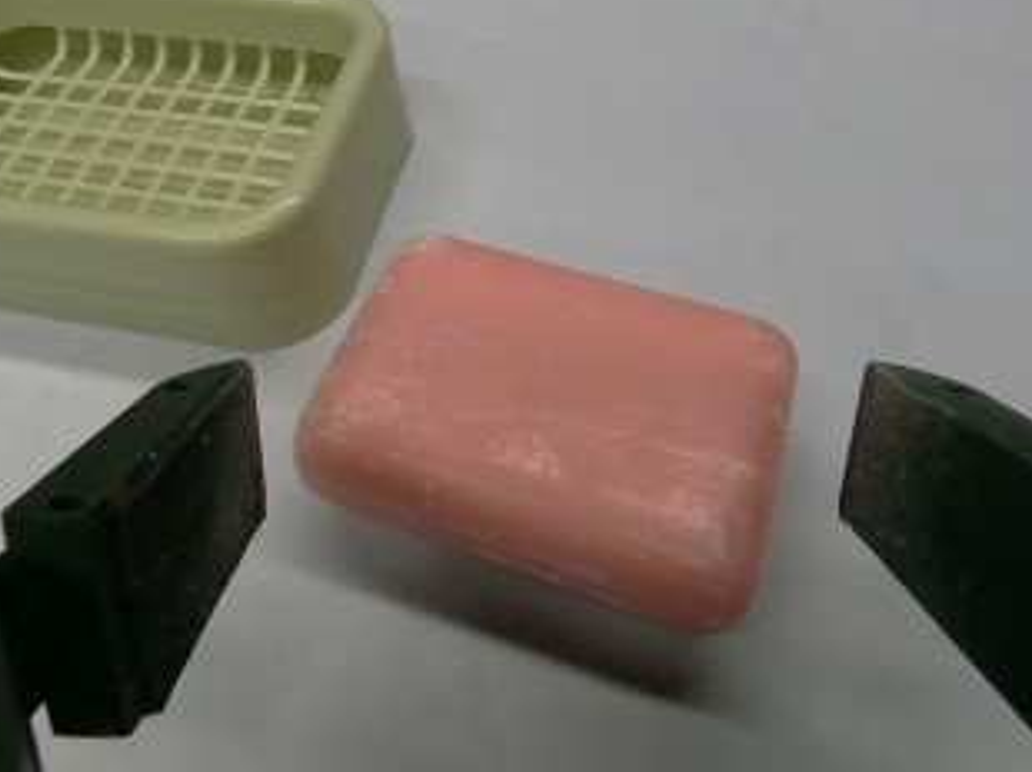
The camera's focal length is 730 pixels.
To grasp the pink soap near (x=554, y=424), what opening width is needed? Around 7.4 cm
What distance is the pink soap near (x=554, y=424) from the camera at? Around 11.5 cm
